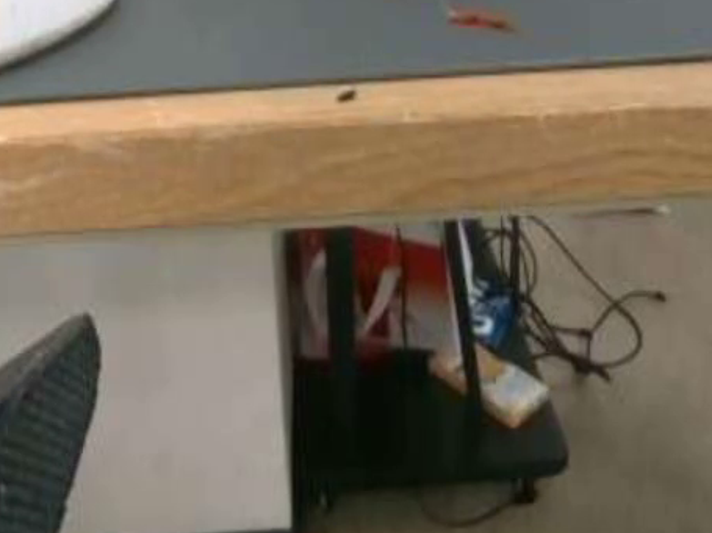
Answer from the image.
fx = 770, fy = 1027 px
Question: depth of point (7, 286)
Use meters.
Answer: 0.96

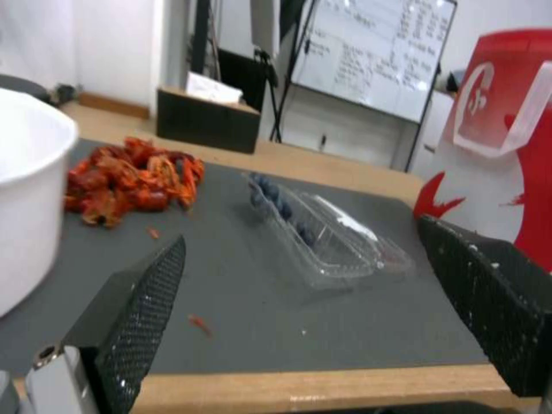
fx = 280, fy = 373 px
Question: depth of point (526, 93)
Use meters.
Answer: 0.39

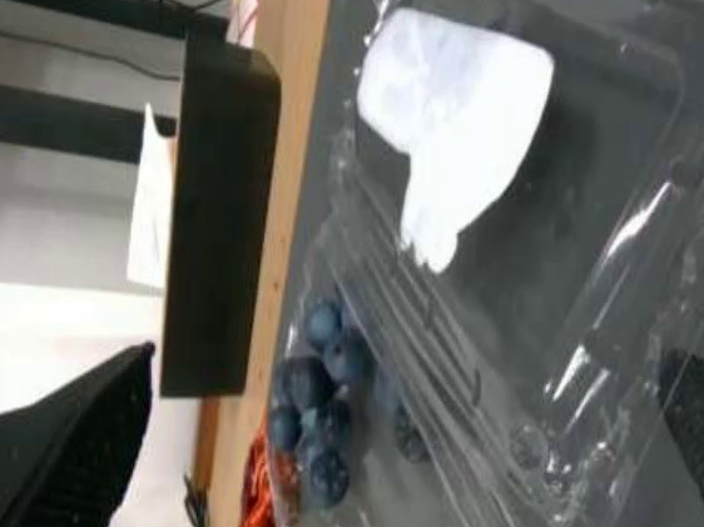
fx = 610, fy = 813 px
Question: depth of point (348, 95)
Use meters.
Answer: 0.34

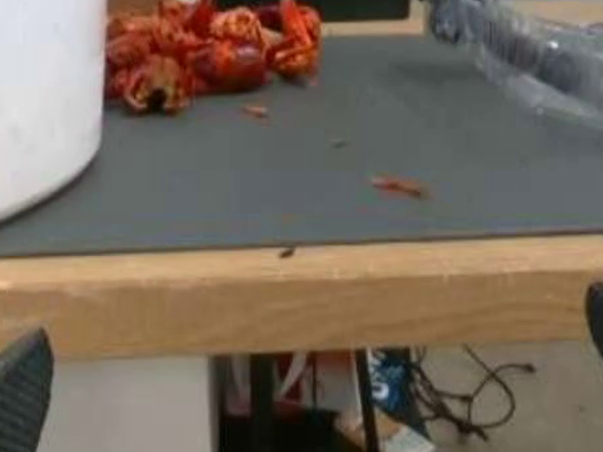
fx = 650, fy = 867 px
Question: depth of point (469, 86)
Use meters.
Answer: 0.42

